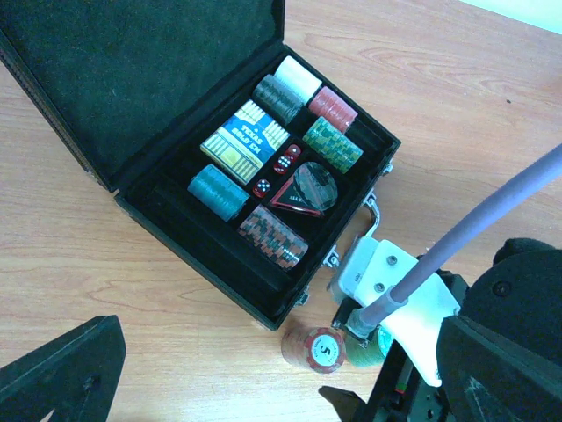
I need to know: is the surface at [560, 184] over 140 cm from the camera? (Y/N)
N
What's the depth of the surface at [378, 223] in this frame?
44.4 cm
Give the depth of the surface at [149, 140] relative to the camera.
34.4 cm
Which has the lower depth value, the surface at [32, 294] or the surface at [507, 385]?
The surface at [507, 385]
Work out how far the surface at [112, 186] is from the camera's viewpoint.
31.9 cm
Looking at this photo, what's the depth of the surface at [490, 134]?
56.8 cm
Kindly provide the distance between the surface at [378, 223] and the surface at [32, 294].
38.4 cm
